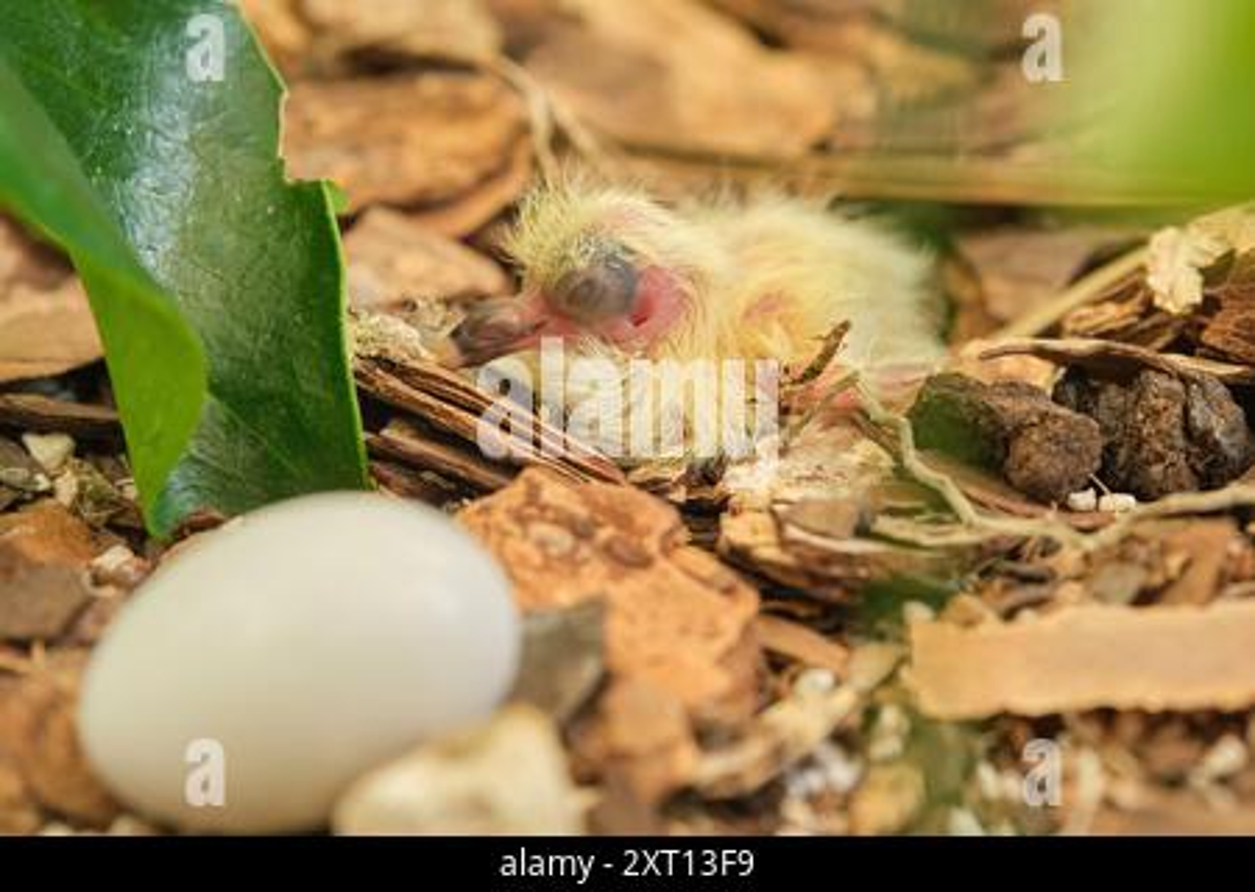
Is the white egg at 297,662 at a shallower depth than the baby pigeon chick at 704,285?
Yes.
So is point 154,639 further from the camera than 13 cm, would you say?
Yes.
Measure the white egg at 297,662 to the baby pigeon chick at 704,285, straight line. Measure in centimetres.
9.0
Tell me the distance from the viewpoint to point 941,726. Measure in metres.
0.254
